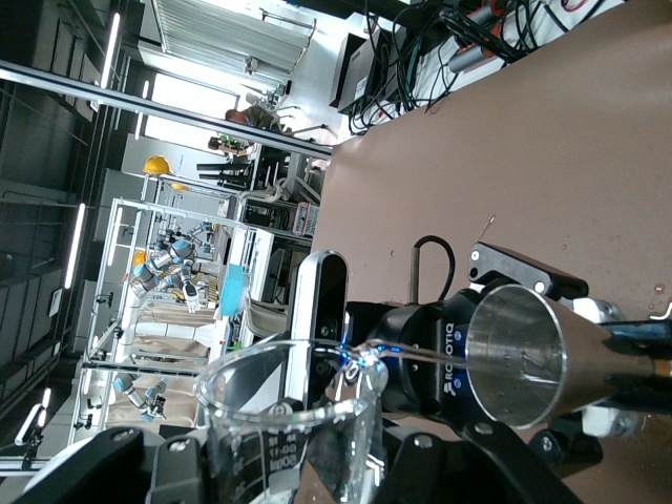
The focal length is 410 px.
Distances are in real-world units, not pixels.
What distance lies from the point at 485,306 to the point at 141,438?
0.132m

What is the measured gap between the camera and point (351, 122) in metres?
1.229

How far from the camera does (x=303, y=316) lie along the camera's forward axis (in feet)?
0.814

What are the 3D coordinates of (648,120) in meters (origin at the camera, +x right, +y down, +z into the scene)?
(0.304, -0.131, 0.394)

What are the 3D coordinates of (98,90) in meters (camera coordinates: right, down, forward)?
(-0.699, -0.475, 1.172)

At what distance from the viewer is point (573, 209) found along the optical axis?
1.498 feet

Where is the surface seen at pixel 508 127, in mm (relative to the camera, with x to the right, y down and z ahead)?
(246, -182, 584)

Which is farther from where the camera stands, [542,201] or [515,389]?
[542,201]

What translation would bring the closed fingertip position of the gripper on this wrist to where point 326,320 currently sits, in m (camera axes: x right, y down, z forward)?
(0.003, -0.018, 0.089)

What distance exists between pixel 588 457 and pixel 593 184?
365mm

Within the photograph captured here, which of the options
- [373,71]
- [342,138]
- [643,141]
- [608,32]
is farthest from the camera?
[342,138]

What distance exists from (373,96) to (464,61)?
1.282 ft

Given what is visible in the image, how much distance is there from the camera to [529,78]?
55.9cm

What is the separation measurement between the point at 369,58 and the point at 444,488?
117.1cm

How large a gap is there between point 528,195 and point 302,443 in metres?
0.512

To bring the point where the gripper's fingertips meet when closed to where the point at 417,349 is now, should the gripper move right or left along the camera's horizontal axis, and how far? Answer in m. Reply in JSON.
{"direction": "right", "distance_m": 0.054}

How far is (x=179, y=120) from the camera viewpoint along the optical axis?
50.76 inches

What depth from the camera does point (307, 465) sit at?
0.099 meters

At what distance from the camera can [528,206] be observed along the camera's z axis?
1.714 ft

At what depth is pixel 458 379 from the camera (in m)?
0.213

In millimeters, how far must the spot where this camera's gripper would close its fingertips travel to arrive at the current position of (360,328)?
123

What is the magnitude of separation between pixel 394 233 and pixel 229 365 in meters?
0.753

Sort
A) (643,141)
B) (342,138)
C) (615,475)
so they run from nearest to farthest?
1. (615,475)
2. (643,141)
3. (342,138)

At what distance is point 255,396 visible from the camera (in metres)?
0.138

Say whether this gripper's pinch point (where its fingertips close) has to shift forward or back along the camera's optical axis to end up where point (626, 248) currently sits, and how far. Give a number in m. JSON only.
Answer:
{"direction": "forward", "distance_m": 0.229}

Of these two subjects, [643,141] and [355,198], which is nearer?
[643,141]
